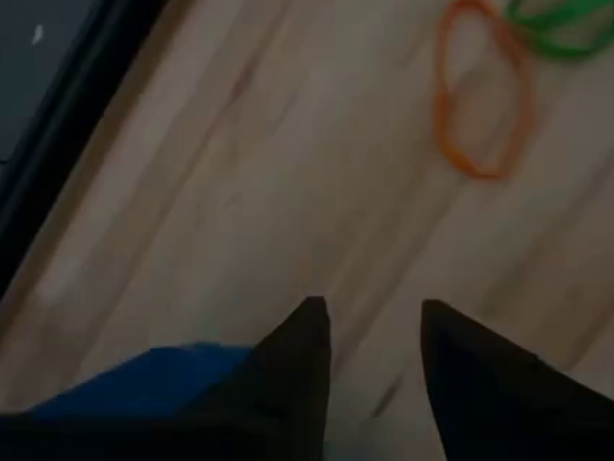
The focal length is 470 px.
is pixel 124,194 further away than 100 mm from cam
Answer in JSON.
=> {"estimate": true}
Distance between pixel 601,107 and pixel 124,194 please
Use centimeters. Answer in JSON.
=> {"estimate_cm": 21.8}
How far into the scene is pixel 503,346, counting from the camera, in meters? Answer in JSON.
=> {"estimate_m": 0.079}
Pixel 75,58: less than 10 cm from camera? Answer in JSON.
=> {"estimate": false}
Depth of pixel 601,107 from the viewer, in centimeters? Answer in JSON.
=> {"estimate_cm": 16.6}
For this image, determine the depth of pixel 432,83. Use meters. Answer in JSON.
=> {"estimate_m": 0.191}
